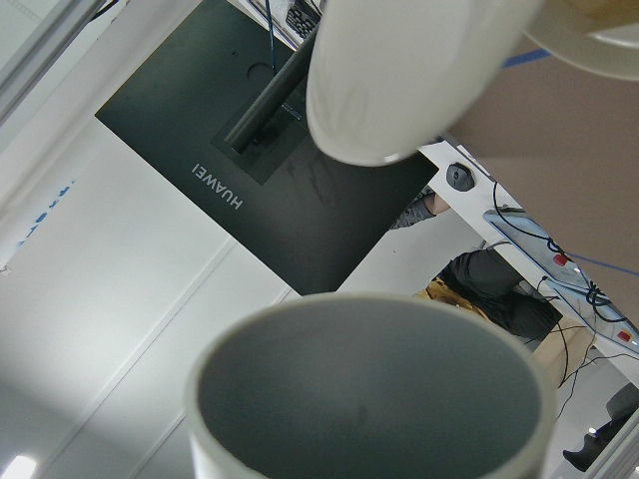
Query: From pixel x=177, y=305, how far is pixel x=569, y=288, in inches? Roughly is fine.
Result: The 3D distance between pixel x=177, y=305 and pixel x=569, y=288 comes to 78 inches.
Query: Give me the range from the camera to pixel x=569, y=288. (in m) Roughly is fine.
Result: From the lens, pixel x=569, y=288 is about 1.23 meters away.
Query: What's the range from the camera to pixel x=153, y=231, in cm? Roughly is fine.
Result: Pixel x=153, y=231 lies at roughly 249 centimeters from the camera.
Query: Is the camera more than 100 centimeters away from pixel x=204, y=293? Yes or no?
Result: Yes
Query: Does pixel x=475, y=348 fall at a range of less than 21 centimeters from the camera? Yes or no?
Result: Yes
